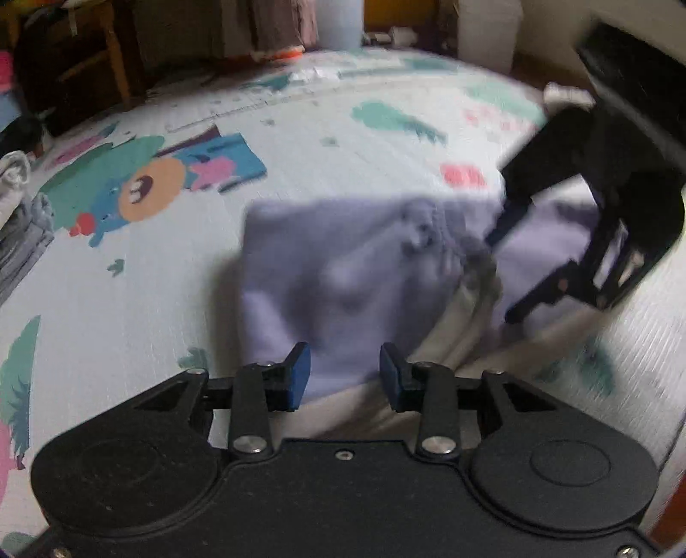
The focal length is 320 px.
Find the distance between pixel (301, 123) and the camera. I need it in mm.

451 millimeters

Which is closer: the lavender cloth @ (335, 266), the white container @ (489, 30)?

The lavender cloth

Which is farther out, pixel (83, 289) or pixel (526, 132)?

Pixel (526, 132)

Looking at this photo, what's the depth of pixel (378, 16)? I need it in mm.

1284 millimeters

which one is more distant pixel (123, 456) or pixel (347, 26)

Pixel (347, 26)

